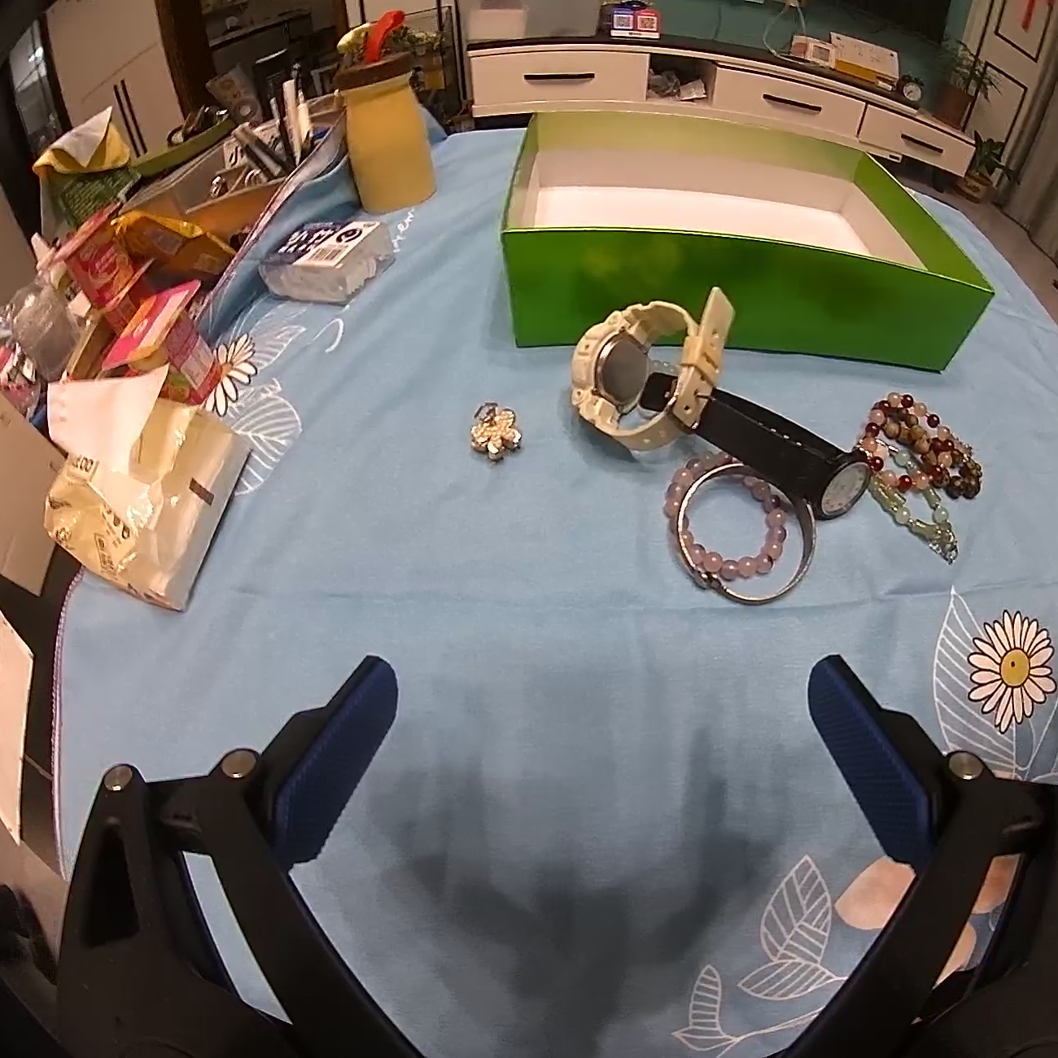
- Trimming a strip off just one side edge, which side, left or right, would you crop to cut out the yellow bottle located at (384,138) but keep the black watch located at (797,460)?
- left
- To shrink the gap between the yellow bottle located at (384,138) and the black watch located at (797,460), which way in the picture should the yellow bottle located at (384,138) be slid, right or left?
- right
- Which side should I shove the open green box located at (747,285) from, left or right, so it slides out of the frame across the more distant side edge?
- right
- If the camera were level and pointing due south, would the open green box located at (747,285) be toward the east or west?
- west
